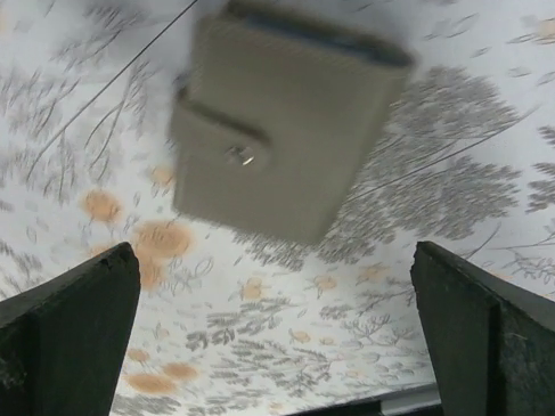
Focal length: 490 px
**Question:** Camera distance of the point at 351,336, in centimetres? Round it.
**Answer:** 34 cm

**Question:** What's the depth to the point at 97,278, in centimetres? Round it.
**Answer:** 11 cm

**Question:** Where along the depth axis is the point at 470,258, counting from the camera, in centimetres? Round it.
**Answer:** 27 cm

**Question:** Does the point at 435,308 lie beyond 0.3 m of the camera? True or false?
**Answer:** False

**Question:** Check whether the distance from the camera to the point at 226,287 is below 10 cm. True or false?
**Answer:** False

